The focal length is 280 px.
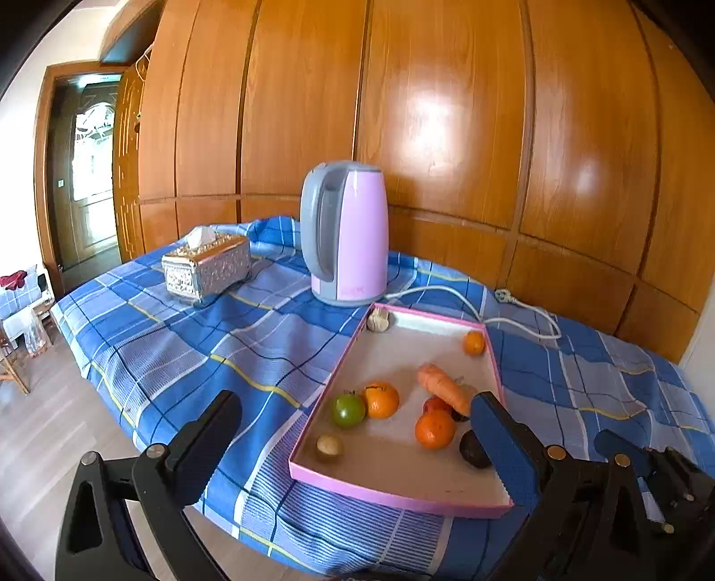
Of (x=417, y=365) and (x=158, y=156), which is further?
(x=158, y=156)

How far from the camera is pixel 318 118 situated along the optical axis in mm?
557

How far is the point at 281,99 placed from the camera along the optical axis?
557mm

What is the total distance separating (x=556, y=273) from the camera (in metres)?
0.506

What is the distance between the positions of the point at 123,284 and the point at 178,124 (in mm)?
659

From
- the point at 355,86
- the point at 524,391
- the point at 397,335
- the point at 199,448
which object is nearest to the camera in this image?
the point at 199,448

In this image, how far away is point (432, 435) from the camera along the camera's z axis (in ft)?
0.727

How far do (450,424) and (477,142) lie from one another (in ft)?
1.791

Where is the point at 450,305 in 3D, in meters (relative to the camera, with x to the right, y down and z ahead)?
(0.180, -0.011, 0.499)

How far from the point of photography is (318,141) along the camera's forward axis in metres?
0.586

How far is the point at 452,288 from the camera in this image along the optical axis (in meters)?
0.574

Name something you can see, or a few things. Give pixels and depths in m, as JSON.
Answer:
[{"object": "carrot", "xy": [443, 387], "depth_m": 0.261}, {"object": "pink-rimmed tray", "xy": [393, 497], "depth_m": 0.166}, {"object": "silver tissue box", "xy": [207, 268], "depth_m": 0.442}, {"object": "pink kettle", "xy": [346, 233], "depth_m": 0.418}, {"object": "small tan ball", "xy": [330, 447], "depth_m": 0.210}, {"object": "green tomato", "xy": [347, 409], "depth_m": 0.246}]

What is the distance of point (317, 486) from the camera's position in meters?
0.189

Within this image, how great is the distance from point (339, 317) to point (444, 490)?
31.0cm

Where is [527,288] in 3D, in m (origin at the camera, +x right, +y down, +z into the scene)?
(0.403, -0.053, 0.550)

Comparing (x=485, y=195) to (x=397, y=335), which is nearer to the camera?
(x=397, y=335)

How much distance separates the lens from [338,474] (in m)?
0.206

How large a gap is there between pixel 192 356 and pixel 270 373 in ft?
0.419
